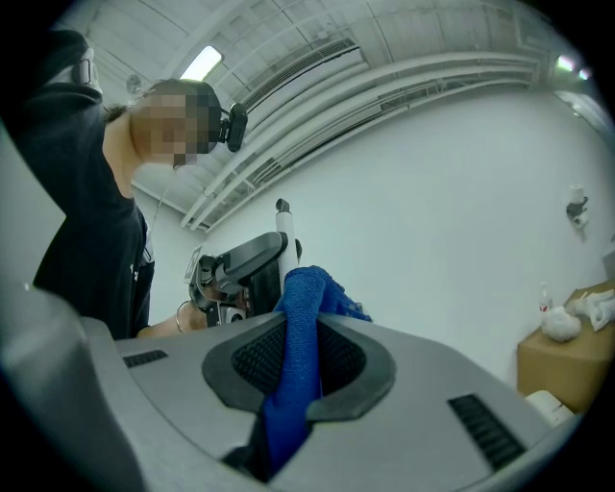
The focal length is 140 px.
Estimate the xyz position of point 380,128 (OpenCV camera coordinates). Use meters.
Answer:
(0.757, -1.144, 1.137)

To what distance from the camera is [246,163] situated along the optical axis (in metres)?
1.505

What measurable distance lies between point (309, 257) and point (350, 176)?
734 millimetres

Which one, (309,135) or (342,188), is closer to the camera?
(342,188)

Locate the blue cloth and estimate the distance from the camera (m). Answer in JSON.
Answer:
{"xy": [307, 289], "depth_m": 0.104}

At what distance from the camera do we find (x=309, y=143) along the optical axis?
140.1cm

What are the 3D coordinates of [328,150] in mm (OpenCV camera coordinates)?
(257, -1001, 1416)

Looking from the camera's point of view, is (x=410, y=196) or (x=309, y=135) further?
(x=309, y=135)

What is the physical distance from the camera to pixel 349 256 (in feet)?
2.813

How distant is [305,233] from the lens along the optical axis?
1.127 meters

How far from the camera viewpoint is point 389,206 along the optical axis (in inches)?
32.61

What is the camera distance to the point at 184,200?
2027 mm

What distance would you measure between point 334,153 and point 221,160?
148.5cm

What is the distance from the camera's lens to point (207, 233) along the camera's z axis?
2.476m

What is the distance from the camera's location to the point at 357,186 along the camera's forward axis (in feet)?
3.352

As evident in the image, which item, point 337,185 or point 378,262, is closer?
point 378,262

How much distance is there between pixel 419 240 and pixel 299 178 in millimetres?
1257

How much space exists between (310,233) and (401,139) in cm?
113.9
